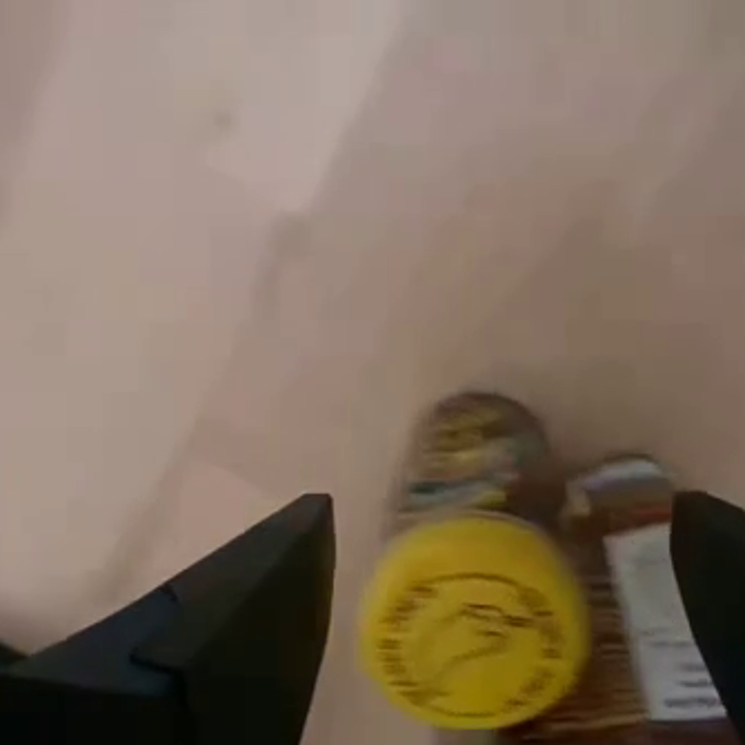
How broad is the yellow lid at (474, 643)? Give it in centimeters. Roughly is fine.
around 5 centimeters
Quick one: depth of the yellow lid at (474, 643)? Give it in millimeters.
around 145 millimeters
